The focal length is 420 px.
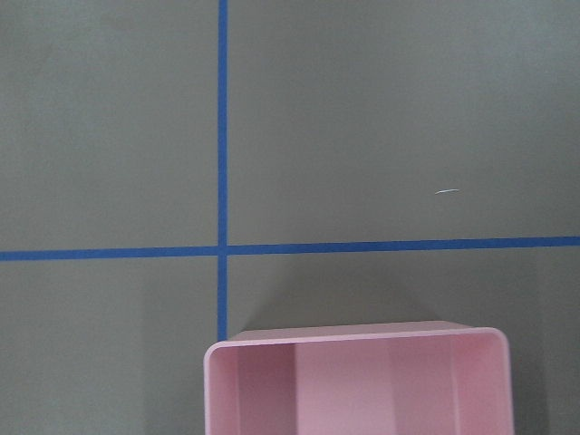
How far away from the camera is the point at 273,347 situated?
0.430 meters

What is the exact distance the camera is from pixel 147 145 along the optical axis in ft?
1.483

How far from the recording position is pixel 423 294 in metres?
0.437

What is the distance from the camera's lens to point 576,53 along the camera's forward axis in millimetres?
456

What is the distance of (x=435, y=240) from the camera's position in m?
0.441

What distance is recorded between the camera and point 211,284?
0.439 metres

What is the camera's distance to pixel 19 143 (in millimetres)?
453

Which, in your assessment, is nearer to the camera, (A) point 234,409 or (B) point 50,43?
(A) point 234,409

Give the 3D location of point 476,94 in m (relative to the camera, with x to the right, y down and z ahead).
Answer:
(0.200, -0.135, 0.453)

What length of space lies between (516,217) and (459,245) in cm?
6.7

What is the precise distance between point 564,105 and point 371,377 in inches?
13.97

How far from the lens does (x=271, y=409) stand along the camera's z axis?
0.425 meters

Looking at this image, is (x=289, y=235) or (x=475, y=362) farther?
(x=289, y=235)

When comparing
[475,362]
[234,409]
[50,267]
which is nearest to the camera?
[475,362]

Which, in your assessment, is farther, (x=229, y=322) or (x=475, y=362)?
(x=229, y=322)

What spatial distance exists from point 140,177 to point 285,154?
0.516ft

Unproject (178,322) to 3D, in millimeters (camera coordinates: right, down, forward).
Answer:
(-115, 106, 436)

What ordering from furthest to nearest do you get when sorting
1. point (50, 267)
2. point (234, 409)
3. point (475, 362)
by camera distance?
point (50, 267)
point (234, 409)
point (475, 362)

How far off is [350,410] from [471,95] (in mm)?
354

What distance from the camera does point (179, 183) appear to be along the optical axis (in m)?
0.448

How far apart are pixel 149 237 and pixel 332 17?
30.9 centimetres

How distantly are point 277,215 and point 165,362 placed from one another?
0.190 m

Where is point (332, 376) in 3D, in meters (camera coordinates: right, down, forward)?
(0.042, 0.159, 0.427)
